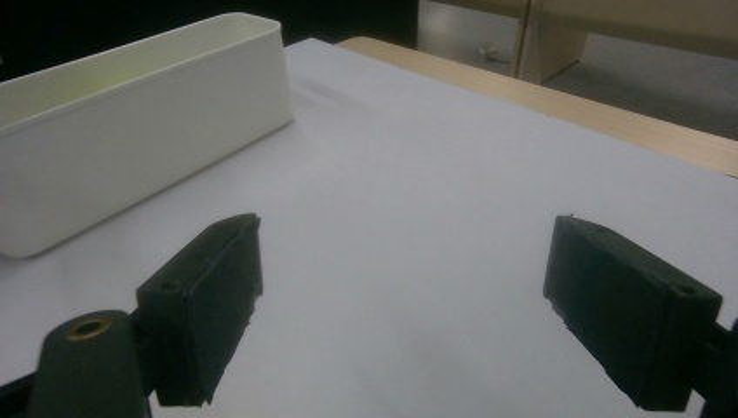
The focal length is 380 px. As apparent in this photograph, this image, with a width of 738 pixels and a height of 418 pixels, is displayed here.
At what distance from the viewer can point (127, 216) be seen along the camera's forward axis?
30.8 cm

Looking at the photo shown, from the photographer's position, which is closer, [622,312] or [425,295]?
[622,312]

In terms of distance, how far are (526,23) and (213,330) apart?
1.88 meters

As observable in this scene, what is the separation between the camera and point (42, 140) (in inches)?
9.88

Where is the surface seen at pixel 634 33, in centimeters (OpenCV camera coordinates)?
(99.9, -65.5, 140.9)

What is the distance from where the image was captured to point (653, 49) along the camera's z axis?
212.7 cm

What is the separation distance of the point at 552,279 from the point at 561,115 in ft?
1.25

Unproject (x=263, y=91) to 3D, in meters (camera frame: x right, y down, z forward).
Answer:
(-0.098, -0.110, 0.355)

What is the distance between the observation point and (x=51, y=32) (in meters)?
0.92

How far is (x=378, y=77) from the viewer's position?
0.47 meters

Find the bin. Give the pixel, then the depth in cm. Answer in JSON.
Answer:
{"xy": [138, 129], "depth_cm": 29.1}

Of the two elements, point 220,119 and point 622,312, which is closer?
point 622,312

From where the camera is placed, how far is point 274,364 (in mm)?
207

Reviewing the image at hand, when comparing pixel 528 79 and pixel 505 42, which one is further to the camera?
pixel 505 42

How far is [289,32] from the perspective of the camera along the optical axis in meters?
1.33

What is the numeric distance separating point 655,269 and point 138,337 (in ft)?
0.31

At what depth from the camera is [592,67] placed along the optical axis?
79.94 inches

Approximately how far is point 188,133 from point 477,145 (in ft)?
0.83
